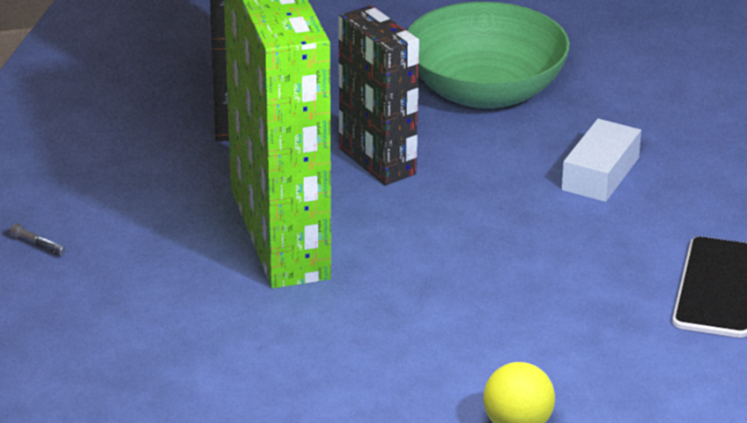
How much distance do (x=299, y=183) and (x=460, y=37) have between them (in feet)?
1.647

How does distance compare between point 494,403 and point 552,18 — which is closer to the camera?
point 494,403

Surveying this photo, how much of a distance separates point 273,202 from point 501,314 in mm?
255

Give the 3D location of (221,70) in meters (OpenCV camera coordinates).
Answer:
(-0.167, -0.155, 2.495)

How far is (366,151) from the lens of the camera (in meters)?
2.483

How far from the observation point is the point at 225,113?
2.526 metres

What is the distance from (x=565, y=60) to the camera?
2594 millimetres

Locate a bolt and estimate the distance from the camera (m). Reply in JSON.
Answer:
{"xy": [35, 239], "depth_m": 2.368}

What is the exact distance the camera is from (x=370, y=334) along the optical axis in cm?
225.3

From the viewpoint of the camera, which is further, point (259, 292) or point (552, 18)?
point (552, 18)

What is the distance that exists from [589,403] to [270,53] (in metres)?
0.450

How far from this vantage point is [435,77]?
2555 mm

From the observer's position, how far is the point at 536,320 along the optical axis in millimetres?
2273

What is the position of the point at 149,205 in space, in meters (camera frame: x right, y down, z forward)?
(-0.240, -0.006, 2.440)

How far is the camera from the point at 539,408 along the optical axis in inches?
82.27

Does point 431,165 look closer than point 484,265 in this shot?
No

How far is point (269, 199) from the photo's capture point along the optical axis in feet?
7.399

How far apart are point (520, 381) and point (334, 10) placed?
83.6 cm

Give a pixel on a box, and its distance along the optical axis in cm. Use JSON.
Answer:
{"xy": [281, 135], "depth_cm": 221.6}
